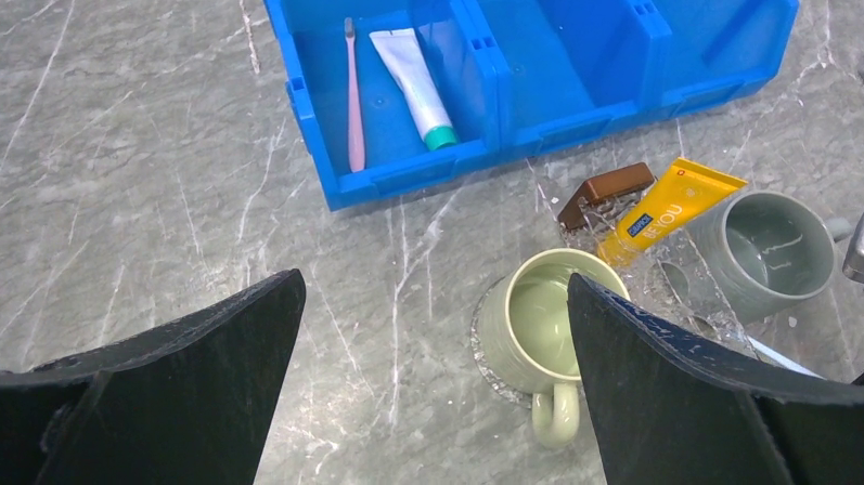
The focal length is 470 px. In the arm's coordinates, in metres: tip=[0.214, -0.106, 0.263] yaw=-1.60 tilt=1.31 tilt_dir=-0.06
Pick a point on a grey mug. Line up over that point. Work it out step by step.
Grey mug: pixel (764, 249)
Where the gripper would land: (410, 376)
Error right in the image ≈ 0.318 m
Error up in the image ≈ 0.115 m
Image right, in the arm's axes = (cos(yaw), sin(yaw)) = (cos(-1.60), sin(-1.60)) = (-0.029, -1.000)
Image up, in the arm's axes = (-sin(yaw), cos(yaw)) = (1.000, -0.029)
Move = error right * image right + error up * image up = 0.318 * (-0.029, -1.000) + 0.115 * (1.000, -0.029) = (0.106, -0.321) m
New position = tip + move = (0.214, -0.106) + (0.106, -0.321) = (0.320, -0.427) m
Distance to move = sqrt(0.106^2 + (-0.321)^2) = 0.338 m
Already lined up (within 0.02 m)? 0.338 >= 0.02, so no
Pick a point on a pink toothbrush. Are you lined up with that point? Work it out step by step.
Pink toothbrush: pixel (351, 95)
Where the gripper would land: (410, 376)
Error right in the image ≈ -0.072 m
Error up in the image ≈ 0.261 m
Image right, in the arm's axes = (cos(yaw), sin(yaw)) = (cos(-1.60), sin(-1.60)) = (-0.029, -1.000)
Image up, in the arm's axes = (-sin(yaw), cos(yaw)) = (1.000, -0.029)
Move = error right * image right + error up * image up = -0.072 * (-0.029, -1.000) + 0.261 * (1.000, -0.029) = (0.263, 0.064) m
New position = tip + move = (0.214, -0.106) + (0.263, 0.064) = (0.477, -0.042) m
Distance to move = sqrt(0.263^2 + 0.064^2) = 0.271 m
Lined up (within 0.02 m)? 0.271 >= 0.02, so no
